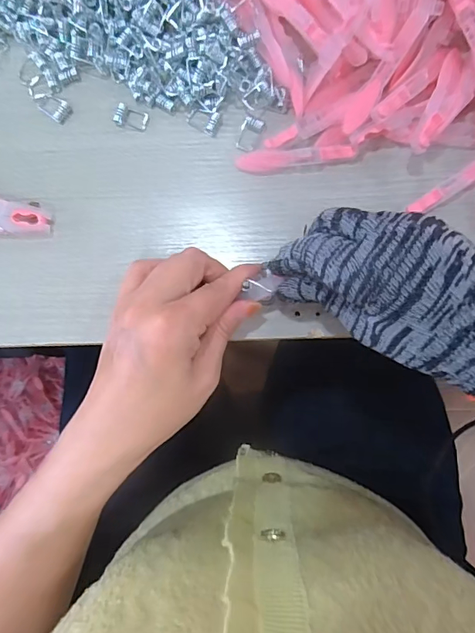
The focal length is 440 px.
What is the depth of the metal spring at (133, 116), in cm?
31.1
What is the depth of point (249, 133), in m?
0.299
